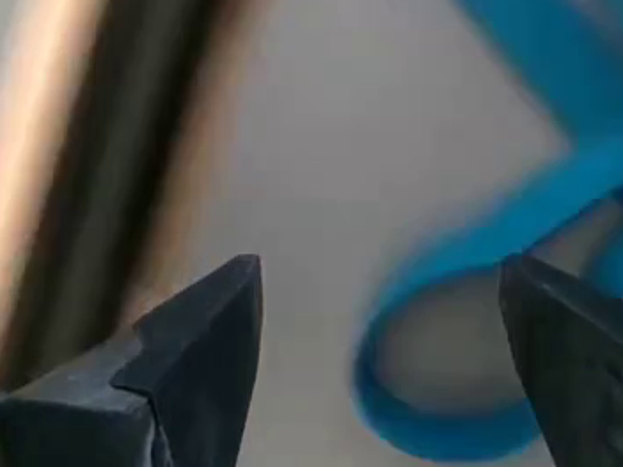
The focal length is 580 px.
Query: left or right of the jaws: the dark table frame rail at (110,89)
Use a full sentence.
Result: In the photo, the dark table frame rail at (110,89) is found to the left of the gripper.
Query: In the gripper's frame, what's the up/down move from the current aim to the dark table frame rail at (110,89)? Use a full sentence.
Result: Relative to where the jaws point in the wrist view, the dark table frame rail at (110,89) is 0.034m up.
Query: In the direction the gripper is pointing, how far off is the dark table frame rail at (110,89)? Use a full sentence.
Result: The axial distance from the jaws to the dark table frame rail at (110,89) is 0.018m.
